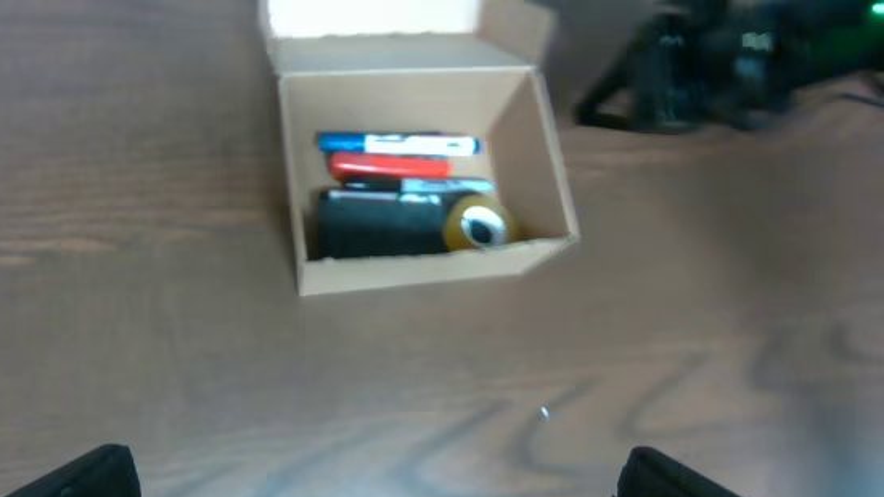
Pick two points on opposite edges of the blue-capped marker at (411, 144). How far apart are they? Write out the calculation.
Actual span: about 13.8 cm
Endpoints: (318, 142), (481, 147)
Span in pixels = sqrt((481 - 318)^2 + (147 - 142)^2) = 163 px
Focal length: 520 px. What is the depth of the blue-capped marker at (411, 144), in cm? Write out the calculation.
Distance from the camera = focal length * actual span / span in pixels = 520 * 13.8 / 163 = 44.0 cm
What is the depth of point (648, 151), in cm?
50.6
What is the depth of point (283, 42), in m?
0.445
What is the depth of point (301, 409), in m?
0.404
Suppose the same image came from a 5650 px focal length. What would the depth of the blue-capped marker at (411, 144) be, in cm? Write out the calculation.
Distance from the camera = focal length * actual span / span in pixels = 5650 * 13.8 / 163 = 478.3 cm
